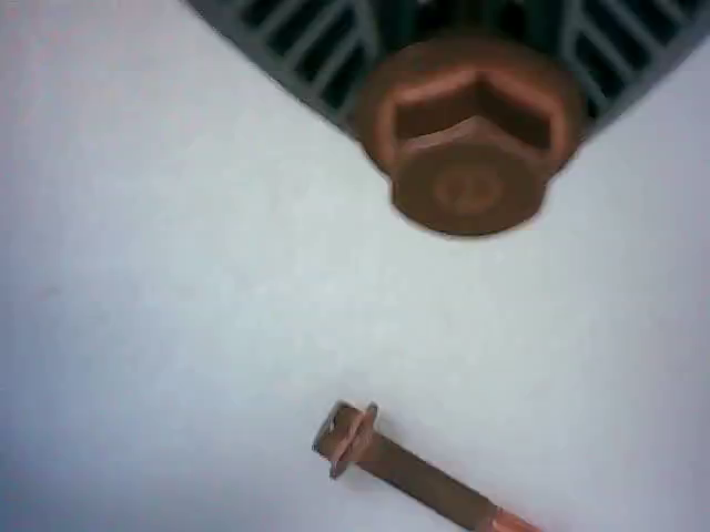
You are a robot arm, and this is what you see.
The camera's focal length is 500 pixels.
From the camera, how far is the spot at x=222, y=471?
About 29.0 centimeters.
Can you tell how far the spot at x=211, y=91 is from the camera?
30.9 centimeters.
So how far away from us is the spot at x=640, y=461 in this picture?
It's roughly 26.5 centimeters from the lens.
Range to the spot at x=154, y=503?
Its depth is about 29.3 centimeters.
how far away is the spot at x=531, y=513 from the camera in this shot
The depth is 26.9 centimeters.
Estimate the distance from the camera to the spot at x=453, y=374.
27.9 centimeters, roughly.
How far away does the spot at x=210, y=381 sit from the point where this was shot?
The spot at x=210, y=381 sits about 29.5 centimeters away.
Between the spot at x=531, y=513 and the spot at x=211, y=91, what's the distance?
roughly 30.4 centimeters
